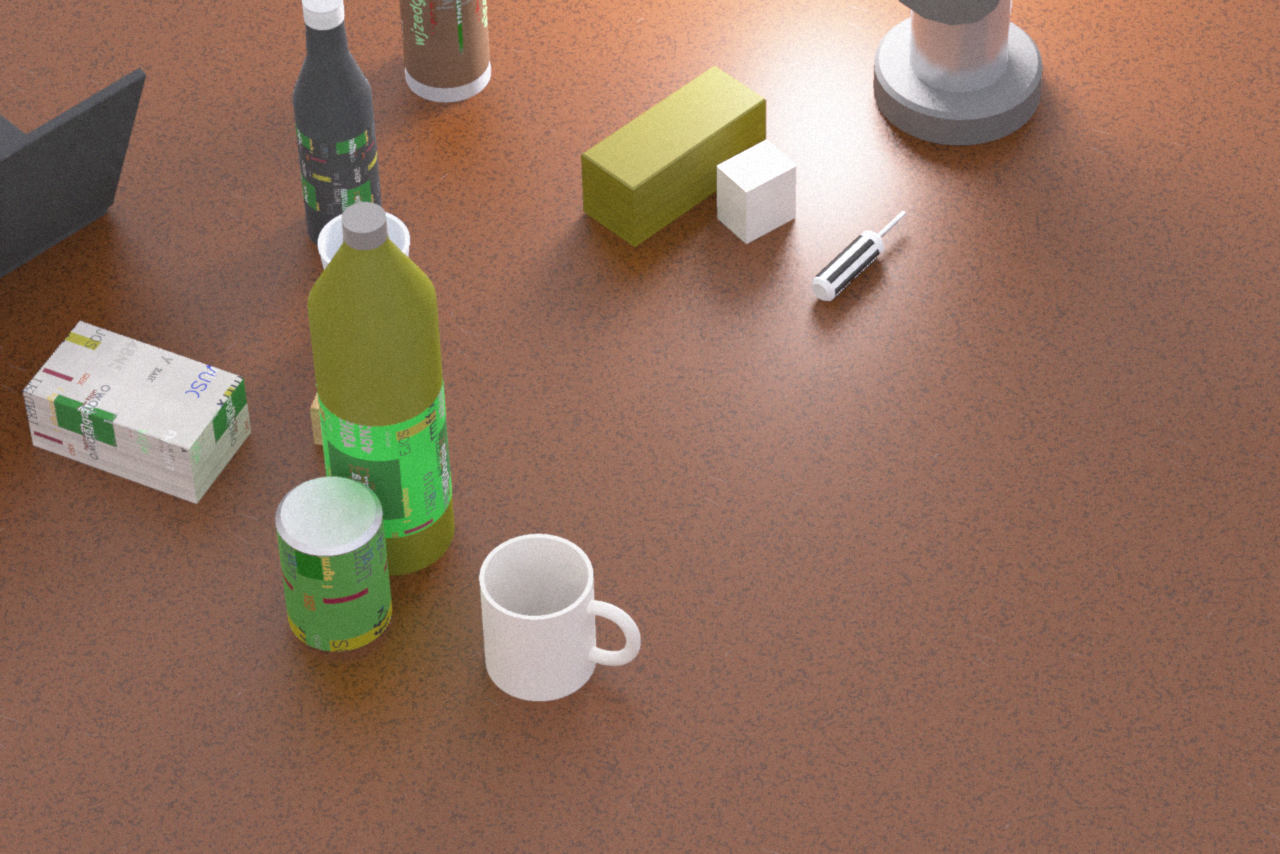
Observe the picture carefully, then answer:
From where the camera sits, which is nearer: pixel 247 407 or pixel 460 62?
pixel 247 407

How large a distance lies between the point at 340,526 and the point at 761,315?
0.444 m

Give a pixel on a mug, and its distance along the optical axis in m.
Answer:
[545,618], 2.633 m

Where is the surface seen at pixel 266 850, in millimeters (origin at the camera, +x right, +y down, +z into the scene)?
(-252, 285, 2611)

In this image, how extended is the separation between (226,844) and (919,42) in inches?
35.01

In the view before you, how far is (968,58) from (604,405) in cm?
42.5

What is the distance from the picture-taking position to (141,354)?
2853 mm

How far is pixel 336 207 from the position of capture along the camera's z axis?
117.13 inches

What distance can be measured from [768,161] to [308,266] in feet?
1.198

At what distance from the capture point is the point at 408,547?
2.761 metres

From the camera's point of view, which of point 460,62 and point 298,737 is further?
point 460,62

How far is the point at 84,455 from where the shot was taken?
9.357 ft

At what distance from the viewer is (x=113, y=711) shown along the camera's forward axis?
2.697 meters

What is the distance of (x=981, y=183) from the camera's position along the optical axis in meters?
3.051

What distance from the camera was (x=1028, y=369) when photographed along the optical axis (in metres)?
2.909

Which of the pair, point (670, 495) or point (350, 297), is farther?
point (670, 495)

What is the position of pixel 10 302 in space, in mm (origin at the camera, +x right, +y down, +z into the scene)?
(-484, -96, 2979)

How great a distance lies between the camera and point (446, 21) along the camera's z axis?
3068 millimetres
